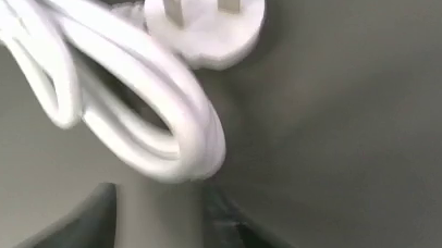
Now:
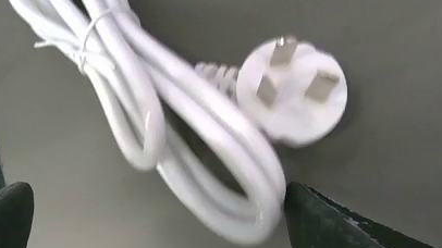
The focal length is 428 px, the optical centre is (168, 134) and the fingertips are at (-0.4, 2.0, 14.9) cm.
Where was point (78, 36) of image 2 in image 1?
out of view
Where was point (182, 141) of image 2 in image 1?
[104, 87]
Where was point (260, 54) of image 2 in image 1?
out of view
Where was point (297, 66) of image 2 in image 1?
out of view
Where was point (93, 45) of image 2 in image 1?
out of view
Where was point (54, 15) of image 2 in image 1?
out of view
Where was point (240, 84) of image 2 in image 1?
[148, 8]
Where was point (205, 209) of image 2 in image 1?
[133, 154]
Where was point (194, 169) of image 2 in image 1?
[119, 114]
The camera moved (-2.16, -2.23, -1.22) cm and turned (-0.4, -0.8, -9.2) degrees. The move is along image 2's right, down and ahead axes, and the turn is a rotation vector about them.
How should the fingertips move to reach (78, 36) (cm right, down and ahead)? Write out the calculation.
In image 1: out of view, so can't triangulate
Depth by eye: about 17.4 cm
Right of the camera = (x - centre x) * depth / focal length = (78 - 168) * 17.4 / 428 = -3.7 cm
Down from the camera = (y - centre y) * depth / focal length = (36 - 134) * 17.4 / 428 = -4.0 cm
Offset = (right, down, depth) - fingertips = (-3.7, -4.0, 17.4) - (-0.4, 2.0, 14.9) = (-3.3, -6.0, 2.5) cm
Is that point where the fingertips would close? no
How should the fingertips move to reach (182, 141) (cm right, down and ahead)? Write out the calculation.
In image 1: (104, 87)
Lens distortion: small
Corrected for the turn = (104, 87) rotated by (0.4, 0.8, 9.2) degrees = (119, 75)
Shift in y = 75 - 141 = -66 px
Pixels from centre = 75 - 134 = -59 px
Depth = (focal length * move down - pixels from centre * move ahead) / shift = (428 * (-2.23) - (-59) * (-1.22)) / (-66) = (-954.44 - 71.98) / (-66) = -1026.42 / (-66) = 15.6 cm
Right of the camera = (x - centre x) * depth / focal length = (182 - 168) * 15.6 / 428 = 0.5 cm
Down from the camera = (y - centre y) * depth / focal length = (141 - 134) * 15.6 / 428 = 0.3 cm
Offset = (right, down, depth) - fingertips = (0.5, 0.3, 15.6) - (-0.4, 2.0, 14.9) = (0.9, -1.7, 0.7) cm
Is that point where the fingertips would close? no
